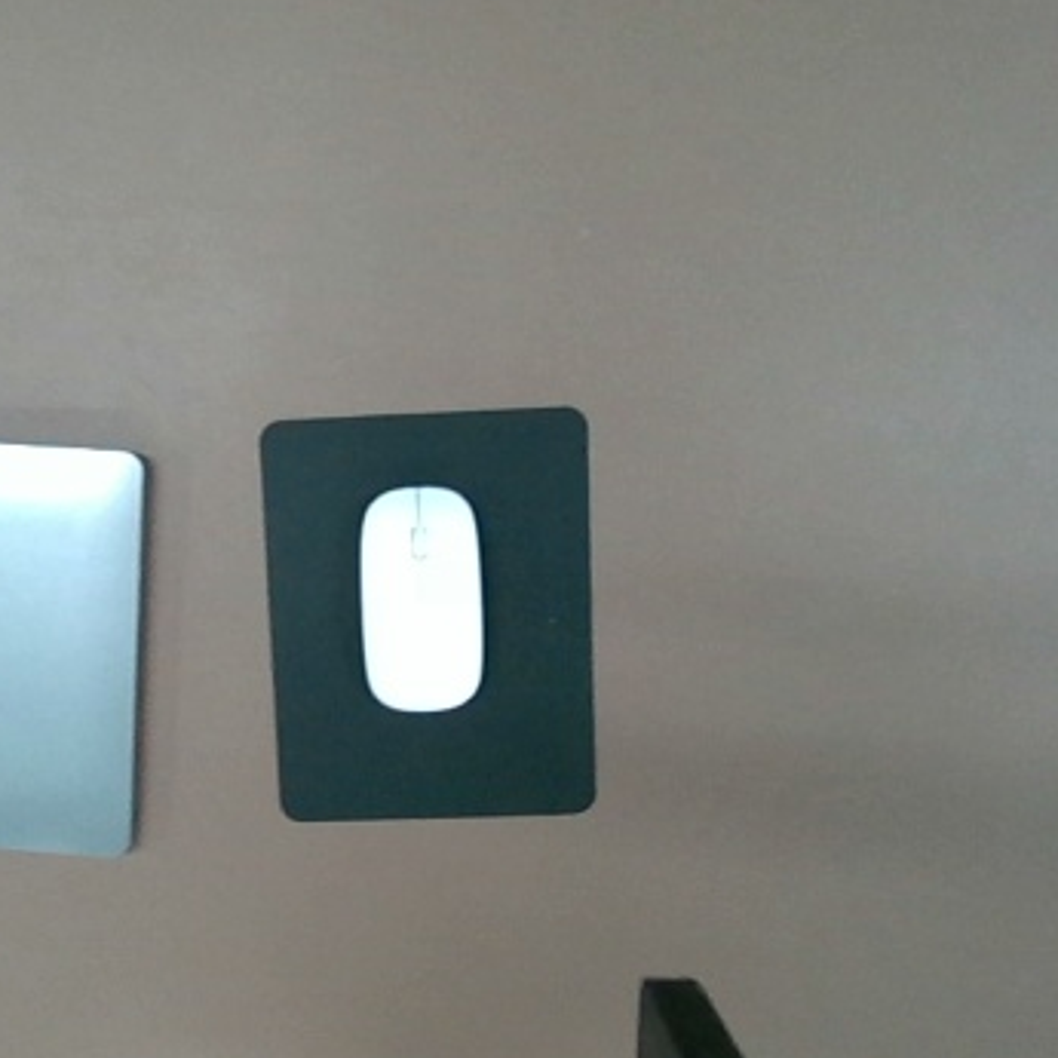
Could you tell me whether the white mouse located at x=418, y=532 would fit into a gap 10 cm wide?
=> Yep.
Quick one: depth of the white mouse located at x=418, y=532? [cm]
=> 58.5 cm.
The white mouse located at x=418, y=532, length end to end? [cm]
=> 11.2 cm.
